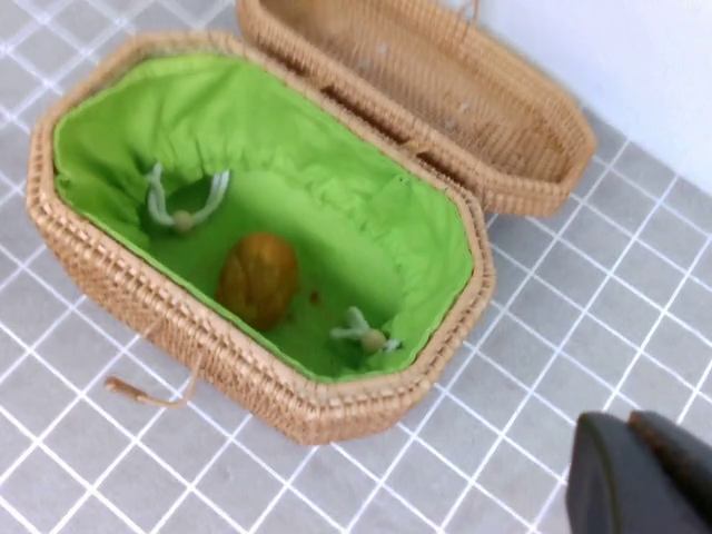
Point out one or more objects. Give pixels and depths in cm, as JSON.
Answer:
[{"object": "basket", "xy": [145, 299], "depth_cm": 39.6}, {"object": "fruit", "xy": [258, 279], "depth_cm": 46.6}]

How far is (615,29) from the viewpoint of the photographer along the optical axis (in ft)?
1.87

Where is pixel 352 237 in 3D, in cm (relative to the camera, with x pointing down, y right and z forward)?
(-2.9, 0.4, 52.9)

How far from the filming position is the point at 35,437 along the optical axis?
442 mm

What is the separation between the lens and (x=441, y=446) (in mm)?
485

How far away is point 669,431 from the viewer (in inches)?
4.16

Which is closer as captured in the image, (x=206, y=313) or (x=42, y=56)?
(x=206, y=313)

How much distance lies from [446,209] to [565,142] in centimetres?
18.2

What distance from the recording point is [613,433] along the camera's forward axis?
0.10 metres

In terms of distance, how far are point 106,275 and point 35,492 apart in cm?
15.1

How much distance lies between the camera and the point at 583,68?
0.61m

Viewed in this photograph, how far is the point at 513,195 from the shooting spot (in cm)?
50.4

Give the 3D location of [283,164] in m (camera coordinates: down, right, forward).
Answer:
(-0.087, -0.050, 0.528)

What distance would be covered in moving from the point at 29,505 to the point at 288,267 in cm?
22.5

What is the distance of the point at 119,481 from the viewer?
0.45 metres

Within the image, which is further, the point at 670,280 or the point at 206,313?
the point at 670,280

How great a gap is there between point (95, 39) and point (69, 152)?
0.18m
